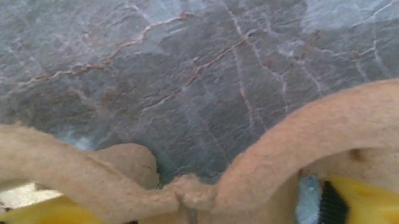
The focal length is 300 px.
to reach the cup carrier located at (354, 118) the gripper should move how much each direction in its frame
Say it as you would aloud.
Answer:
right by two centimetres / up by four centimetres / back by two centimetres
